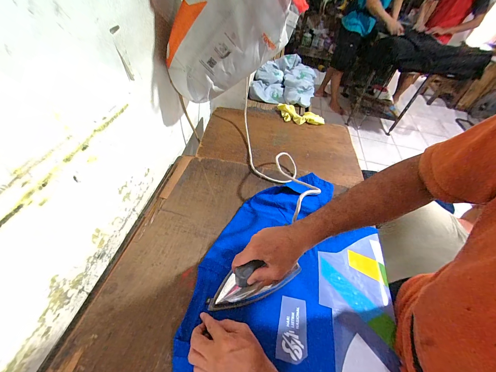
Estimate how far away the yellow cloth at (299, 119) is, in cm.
91.6
